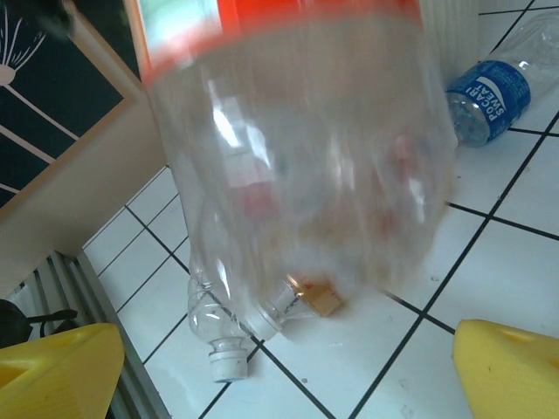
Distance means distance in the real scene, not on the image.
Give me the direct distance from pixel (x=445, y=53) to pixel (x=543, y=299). approx 22.1 cm
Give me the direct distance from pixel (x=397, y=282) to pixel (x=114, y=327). approx 24.0 cm
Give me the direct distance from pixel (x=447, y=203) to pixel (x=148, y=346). approx 33.4 cm
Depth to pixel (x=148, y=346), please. I'd estimate 36.9 cm.
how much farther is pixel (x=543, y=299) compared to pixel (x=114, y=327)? 13.7 cm more distance.
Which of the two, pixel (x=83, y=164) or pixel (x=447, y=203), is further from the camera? Pixel (x=83, y=164) is further.
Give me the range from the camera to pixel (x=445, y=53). 31.2 cm.
